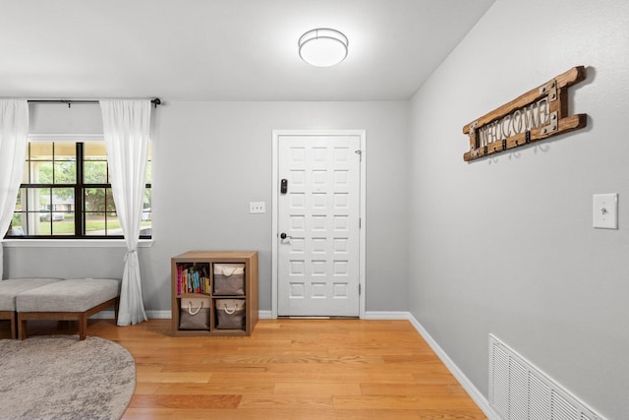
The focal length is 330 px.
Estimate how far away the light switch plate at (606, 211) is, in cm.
119.1
